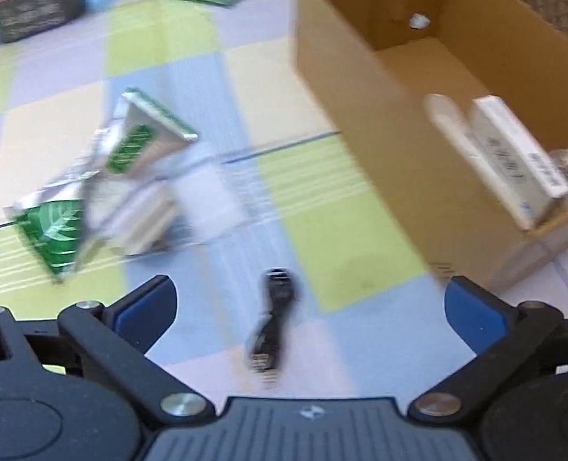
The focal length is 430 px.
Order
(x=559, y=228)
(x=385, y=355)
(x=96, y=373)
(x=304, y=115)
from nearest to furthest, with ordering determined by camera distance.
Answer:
1. (x=96, y=373)
2. (x=559, y=228)
3. (x=385, y=355)
4. (x=304, y=115)

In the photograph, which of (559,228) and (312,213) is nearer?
(559,228)

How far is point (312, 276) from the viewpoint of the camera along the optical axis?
1.167ft

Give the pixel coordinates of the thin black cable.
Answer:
(271,320)

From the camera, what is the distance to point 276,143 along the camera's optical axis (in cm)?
42.7

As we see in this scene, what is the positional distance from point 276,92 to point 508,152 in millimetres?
254

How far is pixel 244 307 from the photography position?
0.34m

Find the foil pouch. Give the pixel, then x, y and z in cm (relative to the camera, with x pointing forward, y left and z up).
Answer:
(104, 177), at (35.2, 15.6, 4.3)

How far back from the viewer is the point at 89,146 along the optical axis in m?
0.42

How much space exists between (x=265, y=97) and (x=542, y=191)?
0.30 m

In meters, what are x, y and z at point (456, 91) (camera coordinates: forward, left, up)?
(0.466, -0.204, 0.162)

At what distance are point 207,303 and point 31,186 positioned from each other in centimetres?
23.0

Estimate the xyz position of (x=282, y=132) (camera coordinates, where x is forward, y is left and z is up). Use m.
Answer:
(0.434, 0.002, 0.099)

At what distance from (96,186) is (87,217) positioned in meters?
0.03

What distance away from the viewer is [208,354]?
1.055ft

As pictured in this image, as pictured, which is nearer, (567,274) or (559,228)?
(559,228)

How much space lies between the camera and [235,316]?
338 millimetres

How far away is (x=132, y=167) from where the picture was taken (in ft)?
1.22

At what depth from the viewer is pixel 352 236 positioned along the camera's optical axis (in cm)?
37.4
